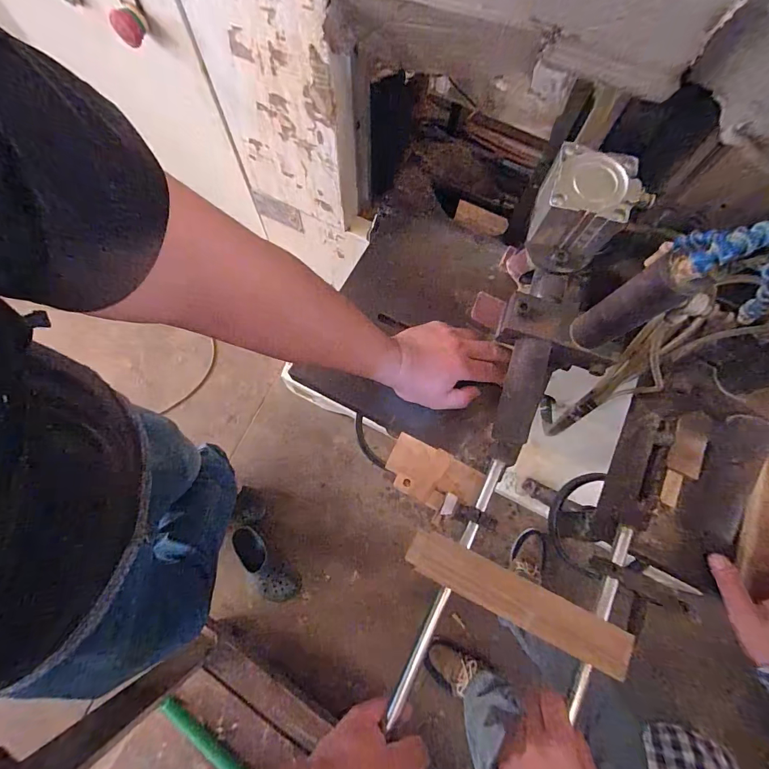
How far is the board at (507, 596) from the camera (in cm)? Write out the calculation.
Opposite edges: (411, 543), (630, 661)
Real size ~ 26.2 cm
Size in pixels = sqrt((630 - 411)**2 + (661 - 543)**2) = 249 px
Focal length ~ 390 px
Depth = focal length * real size / size in pixels = 390 * 26.2 / 249 = 41.0 cm
